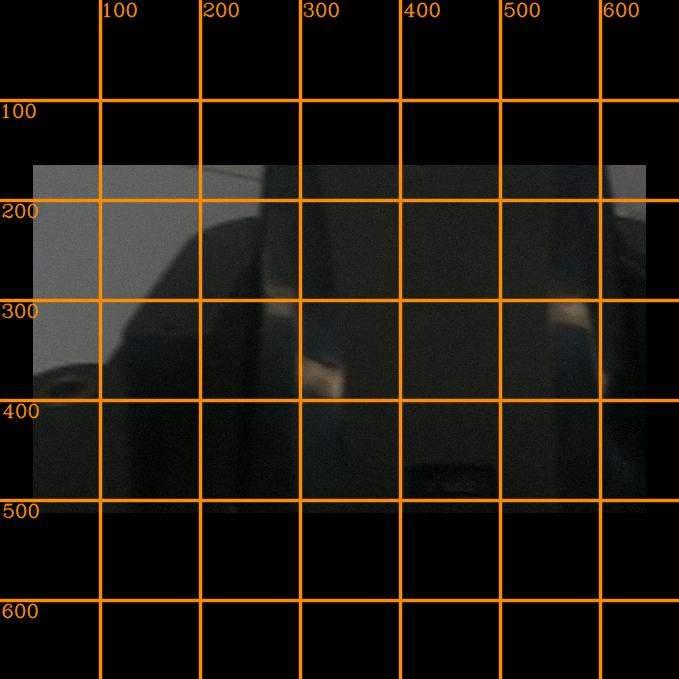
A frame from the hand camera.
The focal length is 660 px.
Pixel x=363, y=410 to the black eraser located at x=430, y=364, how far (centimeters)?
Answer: 0.9
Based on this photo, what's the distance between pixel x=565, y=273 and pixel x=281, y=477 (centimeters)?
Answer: 4.1
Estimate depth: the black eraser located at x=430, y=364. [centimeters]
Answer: 7.5
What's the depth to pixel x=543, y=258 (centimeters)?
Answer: 7.9
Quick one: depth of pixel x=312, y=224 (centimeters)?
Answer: 8.4
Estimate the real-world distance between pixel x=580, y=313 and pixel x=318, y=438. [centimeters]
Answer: 3.4
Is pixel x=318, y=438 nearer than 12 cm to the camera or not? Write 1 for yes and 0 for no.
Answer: 1
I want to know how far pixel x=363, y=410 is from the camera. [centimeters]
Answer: 7.4
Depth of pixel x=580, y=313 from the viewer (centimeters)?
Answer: 7.7
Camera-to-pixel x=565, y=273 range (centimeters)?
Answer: 7.9
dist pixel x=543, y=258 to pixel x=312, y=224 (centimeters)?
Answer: 2.9
